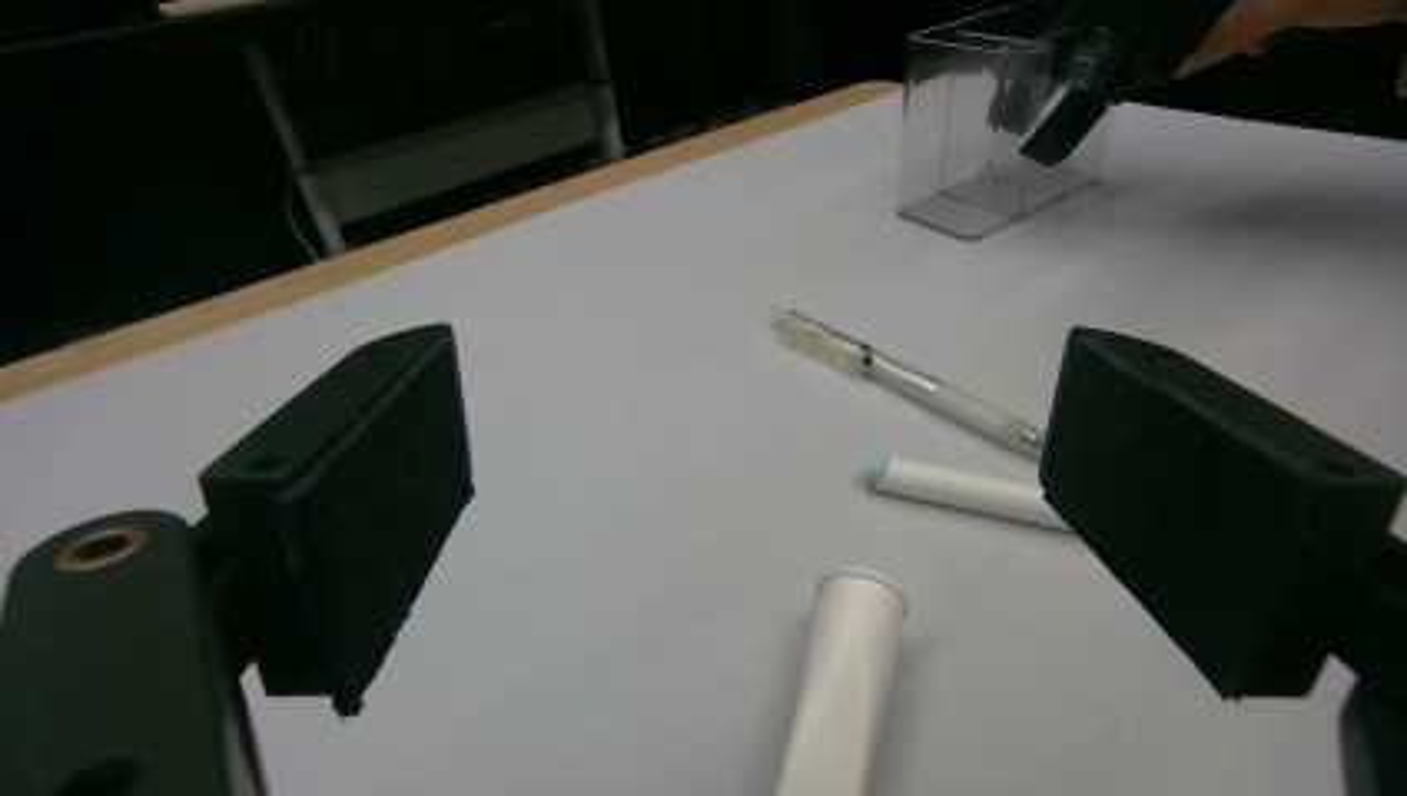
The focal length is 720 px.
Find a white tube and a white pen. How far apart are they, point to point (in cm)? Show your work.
White tube: pixel (861, 605), depth ≈ 19.8 cm
White pen: pixel (827, 343), depth ≈ 33.1 cm
Difference in the image plane ≈ 8.3 cm
Depth difference = 33.1 − 19.8 = 13.3 cm
Straight-line distance = √(difference in the image plane² + depth difference²) = √(8.3² + 13.3²) = 15.7 cm
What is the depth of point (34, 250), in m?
1.541
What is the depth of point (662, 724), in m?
0.200
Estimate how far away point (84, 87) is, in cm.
141.6
